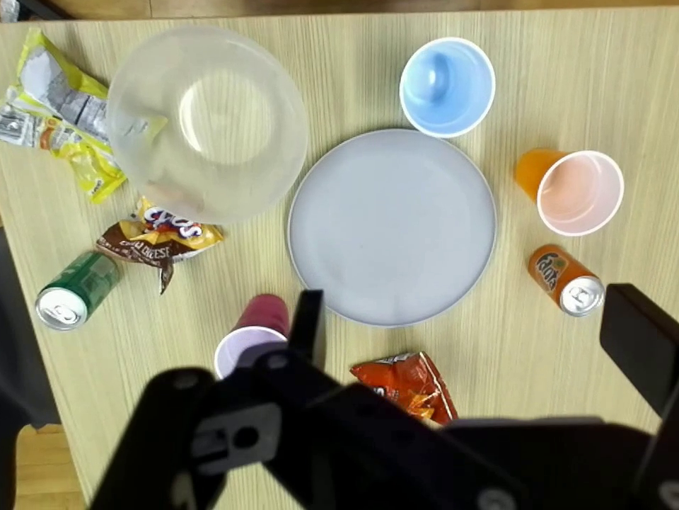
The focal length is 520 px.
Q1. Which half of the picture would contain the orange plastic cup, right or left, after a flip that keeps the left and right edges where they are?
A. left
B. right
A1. B. right

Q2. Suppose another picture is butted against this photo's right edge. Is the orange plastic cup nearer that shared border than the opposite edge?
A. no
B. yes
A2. B. yes

